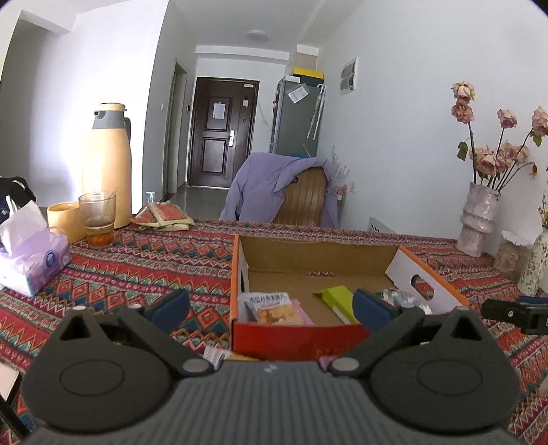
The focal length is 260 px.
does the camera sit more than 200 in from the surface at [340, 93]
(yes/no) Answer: no
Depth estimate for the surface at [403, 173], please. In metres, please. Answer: Approximately 1.335 m.
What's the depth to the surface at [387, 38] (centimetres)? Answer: Maybe 135.4 cm.
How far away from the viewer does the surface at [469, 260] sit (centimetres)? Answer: It's about 63.8 cm away.
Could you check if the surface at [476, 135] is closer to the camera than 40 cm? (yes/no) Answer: no
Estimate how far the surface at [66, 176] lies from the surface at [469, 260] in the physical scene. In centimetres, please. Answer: That's roughly 360.1 cm.
